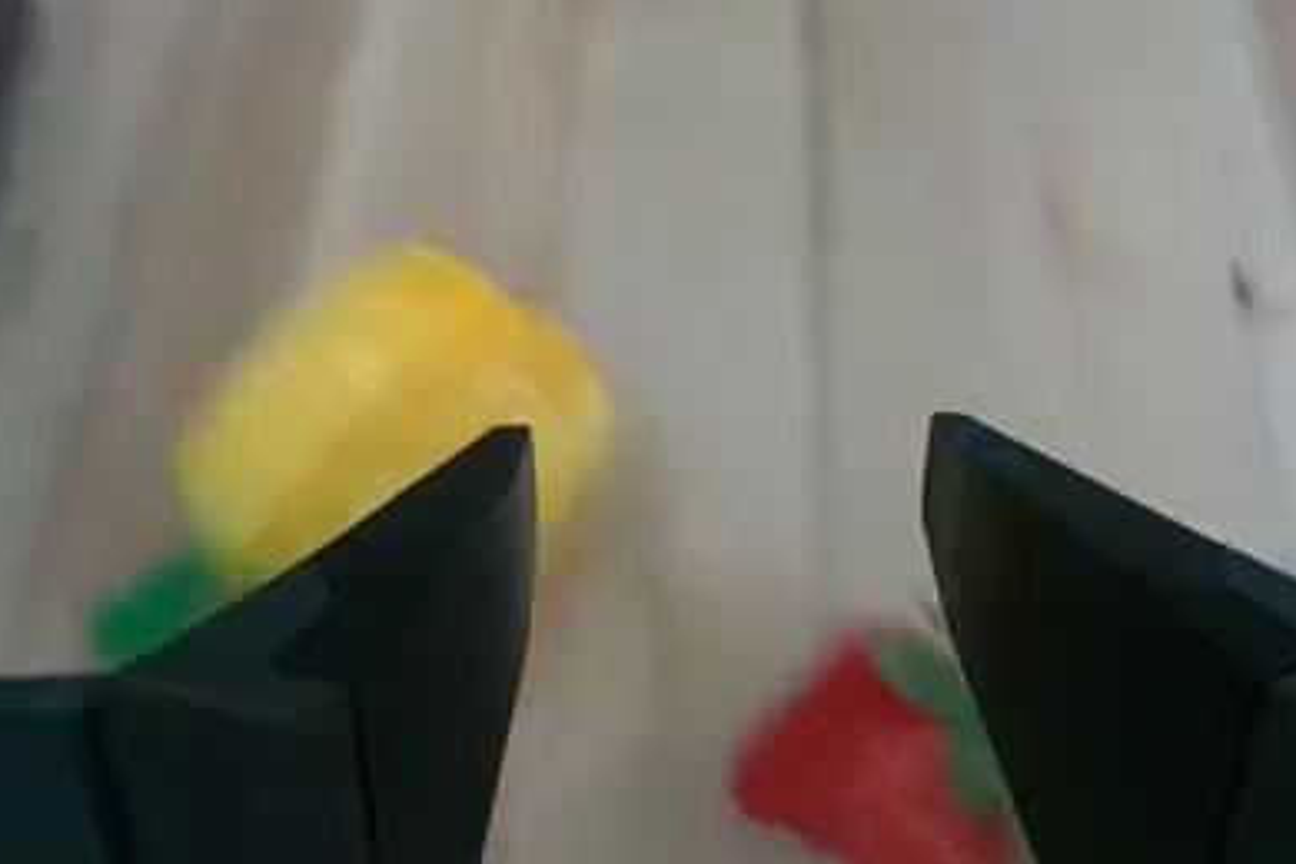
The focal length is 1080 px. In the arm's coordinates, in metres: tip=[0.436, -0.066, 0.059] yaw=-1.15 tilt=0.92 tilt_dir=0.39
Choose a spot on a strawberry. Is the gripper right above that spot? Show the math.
Strawberry: at (865, 742)
Going straight down, the gripper lands at: (679, 623)
Gap right in the image ≈ 0.019 m
Gap up in the image ≈ -0.021 m
Image right, in the arm's axes = (cos(yaw), sin(yaw)) = (cos(-1.15), sin(-1.15)) = (0.408, -0.913)
Image up, in the arm's axes = (-sin(yaw), cos(yaw)) = (0.913, 0.408)
Move = gap right × image right + gap up × image up = 0.019 × (0.408, -0.913) + (-0.021) × (0.913, 0.408) = (-0.011, -0.026) m
New position = tip + move = (0.436, -0.066) + (-0.011, -0.026) = (0.425, -0.092) m
Length of the move = √((-0.011)² + (-0.026)²) = 0.028 m
Lined up (within 0.02 m)? 0.028 ≥ 0.02, so no
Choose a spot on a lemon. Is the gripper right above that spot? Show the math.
Lemon: at (400, 410)
Going straight down, the gripper lands at: (679, 623)
Gap right in the image ≈ -0.037 m
Gap up in the image ≈ 0.013 m
Image right, in the arm's axes = (cos(yaw), sin(yaw)) = (cos(-1.15), sin(-1.15)) = (0.408, -0.913)
Image up, in the arm's axes = (-sin(yaw), cos(yaw)) = (0.913, 0.408)
Move = gap right × image right + gap up × image up = -0.037 × (0.408, -0.913) + 0.013 × (0.913, 0.408) = (-0.003, 0.039) m
New position = tip + move = (0.436, -0.066) + (-0.003, 0.039) = (0.433, -0.027) m
Length of the move = √((-0.003)² + 0.039²) = 0.039 m
Lined up (within 0.02 m)? 0.039 ≥ 0.02, so no
